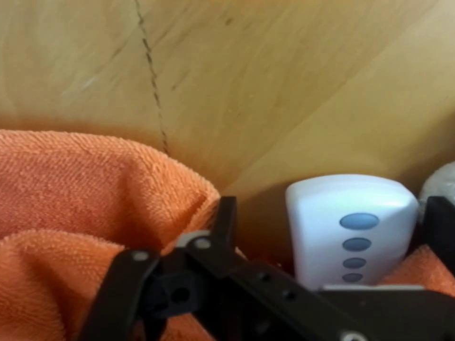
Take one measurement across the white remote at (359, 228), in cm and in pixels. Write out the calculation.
Real size ~ 5.7 cm
Edges: (291, 235), (415, 224)
Apparent size = sqrt((415 - 291)**2 + (235 - 224)**2) = 124 px
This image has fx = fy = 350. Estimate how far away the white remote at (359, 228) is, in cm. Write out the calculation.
Depth = focal length * real size / apparent size = 350 * 5.7 / 124 = 16.1 cm
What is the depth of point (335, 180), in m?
0.17
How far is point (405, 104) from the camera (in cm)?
16.1
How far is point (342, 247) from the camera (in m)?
0.16
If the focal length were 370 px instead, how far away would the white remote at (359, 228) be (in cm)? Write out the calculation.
Depth = focal length * real size / apparent size = 370 * 5.7 / 124 = 17.0 cm
